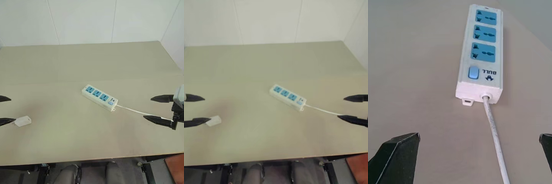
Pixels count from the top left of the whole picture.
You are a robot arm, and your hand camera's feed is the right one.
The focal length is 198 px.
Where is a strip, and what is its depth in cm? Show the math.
Pixel: (482, 52)
Opposite edges: (461, 53), (503, 60)
Span in the image = sqrt((503 - 461)^2 + (60 - 53)^2) = 43 px
Actual span ≈ 5.8 cm
Distance = focal length * actual span / span in the image = 198 * 5.8 / 43 = 26.7 cm
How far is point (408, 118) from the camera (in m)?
0.26
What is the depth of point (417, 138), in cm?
10.3
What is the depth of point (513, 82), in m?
0.33
